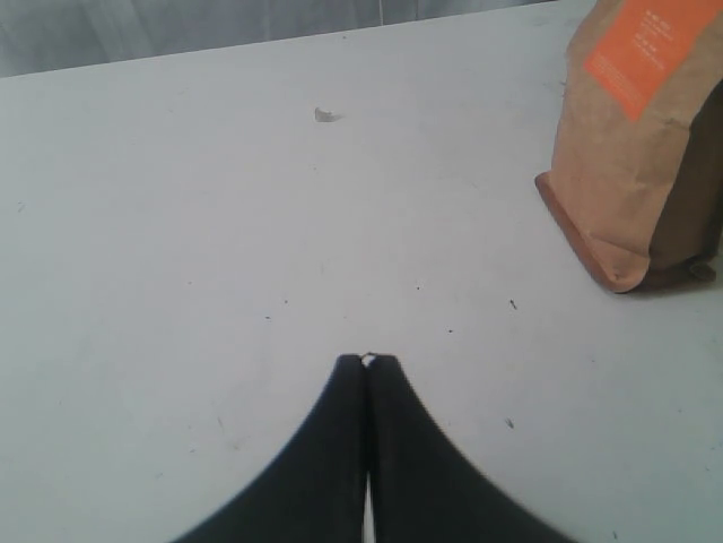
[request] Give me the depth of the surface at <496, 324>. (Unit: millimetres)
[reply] That's 311mm.
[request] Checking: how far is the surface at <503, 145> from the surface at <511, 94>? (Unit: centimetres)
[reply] Best guess: 9.1cm.
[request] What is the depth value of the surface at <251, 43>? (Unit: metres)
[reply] 0.737m.
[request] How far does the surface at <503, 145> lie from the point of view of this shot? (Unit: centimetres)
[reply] Depth: 44.9cm.
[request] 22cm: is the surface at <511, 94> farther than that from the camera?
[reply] yep
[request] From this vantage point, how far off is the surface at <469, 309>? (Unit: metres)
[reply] 0.321m, roughly.
